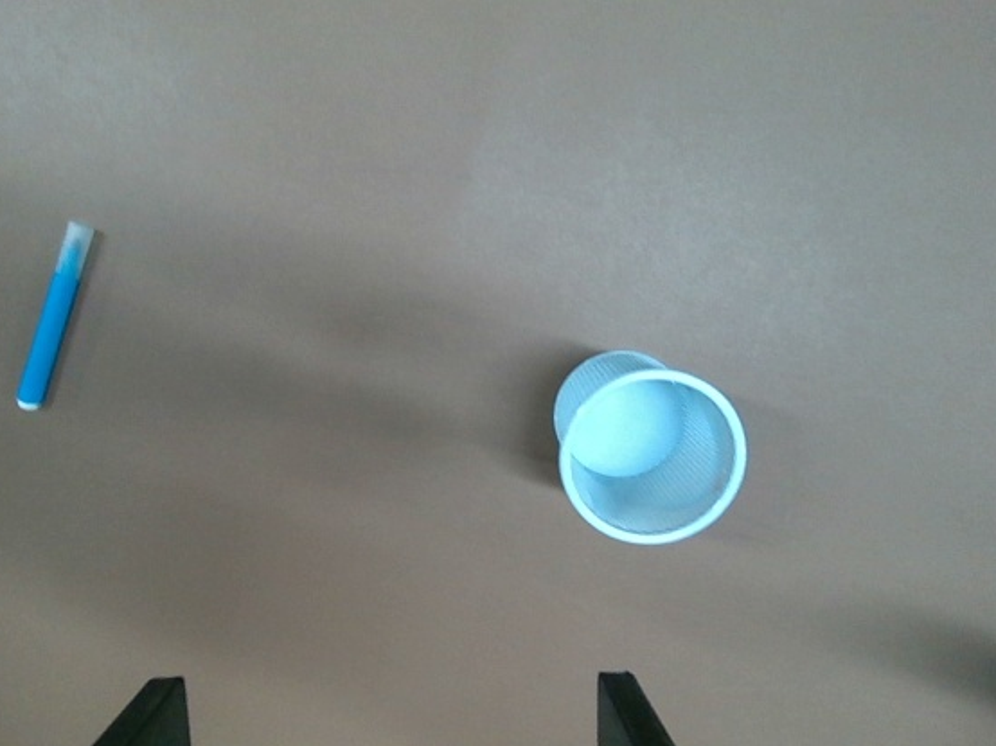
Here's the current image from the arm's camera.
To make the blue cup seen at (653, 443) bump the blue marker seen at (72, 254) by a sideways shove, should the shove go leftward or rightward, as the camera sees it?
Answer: leftward
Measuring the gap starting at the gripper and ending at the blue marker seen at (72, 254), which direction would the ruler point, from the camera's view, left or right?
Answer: left
